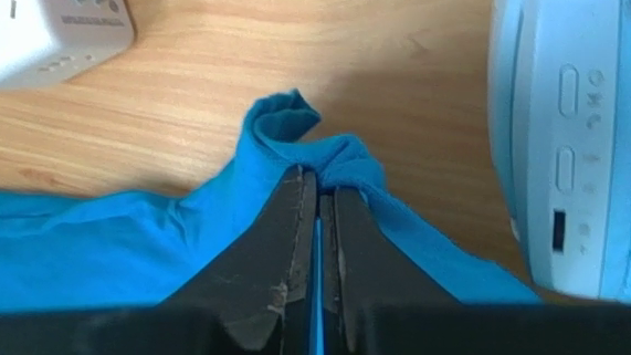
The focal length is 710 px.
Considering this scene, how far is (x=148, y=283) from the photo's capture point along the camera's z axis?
1.119ft

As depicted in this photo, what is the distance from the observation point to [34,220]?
0.36m

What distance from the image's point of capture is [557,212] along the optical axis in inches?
7.48

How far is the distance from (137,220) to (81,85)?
0.236 feet

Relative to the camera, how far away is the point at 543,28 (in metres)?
0.18

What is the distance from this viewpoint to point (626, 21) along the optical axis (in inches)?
6.57

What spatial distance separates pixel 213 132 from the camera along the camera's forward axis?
32.2 centimetres

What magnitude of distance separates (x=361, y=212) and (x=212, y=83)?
0.691 feet

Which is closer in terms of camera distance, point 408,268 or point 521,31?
point 408,268

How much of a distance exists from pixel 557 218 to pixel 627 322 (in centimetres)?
16.5

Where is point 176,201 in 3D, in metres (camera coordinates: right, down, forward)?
(-0.064, 0.011, 0.334)

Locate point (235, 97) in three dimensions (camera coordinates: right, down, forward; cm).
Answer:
(-3.5, -3.6, 31.4)

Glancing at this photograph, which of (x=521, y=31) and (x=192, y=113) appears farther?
(x=192, y=113)

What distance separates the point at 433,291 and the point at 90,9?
0.840 ft

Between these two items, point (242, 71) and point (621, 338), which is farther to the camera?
point (242, 71)

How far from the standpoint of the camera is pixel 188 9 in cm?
31.7

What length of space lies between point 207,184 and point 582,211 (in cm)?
18.1

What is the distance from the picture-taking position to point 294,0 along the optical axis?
0.974 ft

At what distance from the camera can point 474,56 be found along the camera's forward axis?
27.2cm

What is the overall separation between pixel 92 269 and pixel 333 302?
0.29m

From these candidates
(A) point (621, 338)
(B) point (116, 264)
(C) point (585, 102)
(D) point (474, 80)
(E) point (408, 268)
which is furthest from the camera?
(B) point (116, 264)

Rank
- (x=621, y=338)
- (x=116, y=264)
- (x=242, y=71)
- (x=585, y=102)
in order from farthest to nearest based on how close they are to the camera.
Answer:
(x=116, y=264)
(x=242, y=71)
(x=585, y=102)
(x=621, y=338)

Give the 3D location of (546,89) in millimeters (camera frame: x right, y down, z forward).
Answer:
(59, -23, 179)
